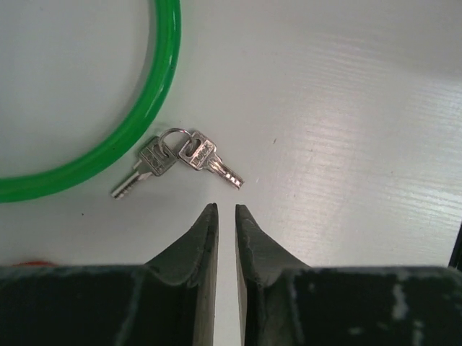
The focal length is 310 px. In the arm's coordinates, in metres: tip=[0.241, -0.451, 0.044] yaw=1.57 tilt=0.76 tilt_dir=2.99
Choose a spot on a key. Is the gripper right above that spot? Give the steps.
Key: pixel (201, 158)
Going straight down, the gripper lands at: (219, 198)
Error right in the picture ≈ -0.010 m
Error up in the picture ≈ 0.023 m
Picture right, in the arm's axes = (cos(yaw), sin(yaw)) = (cos(1.57), sin(1.57)) = (0.001, 1.000)
Picture up, in the arm's axes = (-sin(yaw), cos(yaw)) = (-1.000, 0.001)
Move = error right × picture right + error up × picture up = -0.010 × (0.001, 1.000) + 0.023 × (-1.000, 0.001) = (-0.023, -0.010) m
Goal = tip + move = (0.241, -0.451) + (-0.023, -0.010) = (0.218, -0.461) m
Distance to move = √((-0.023)² + (-0.010)²) = 0.025 m
Lined up (within 0.02 m)? 0.025 ≥ 0.02, so no
